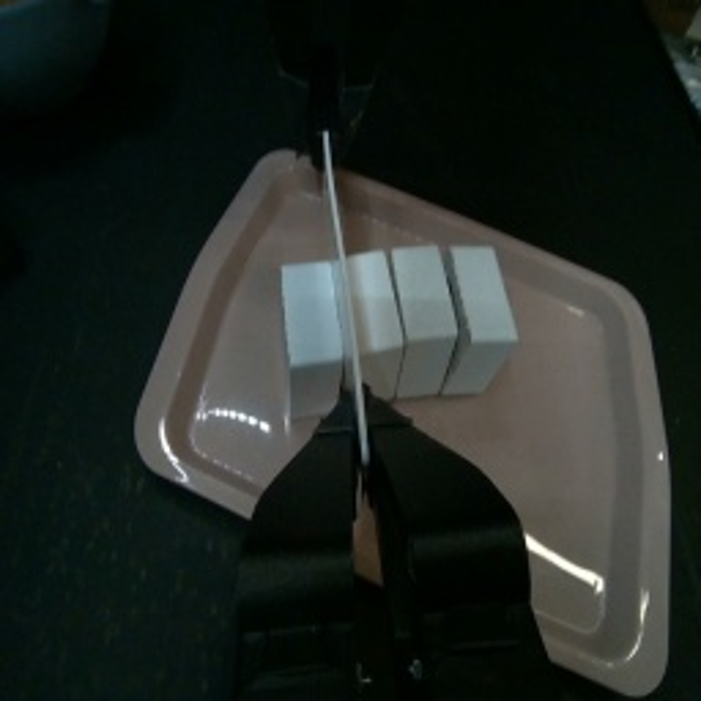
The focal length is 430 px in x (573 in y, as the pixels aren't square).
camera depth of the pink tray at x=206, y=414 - 19 cm.
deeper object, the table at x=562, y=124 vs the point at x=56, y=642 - The table at x=562, y=124.
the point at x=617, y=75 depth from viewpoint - 33 cm.
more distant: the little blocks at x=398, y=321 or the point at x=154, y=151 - The point at x=154, y=151.
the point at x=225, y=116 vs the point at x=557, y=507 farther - The point at x=225, y=116.
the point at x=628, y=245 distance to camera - 26 cm.
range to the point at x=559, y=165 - 28 cm.
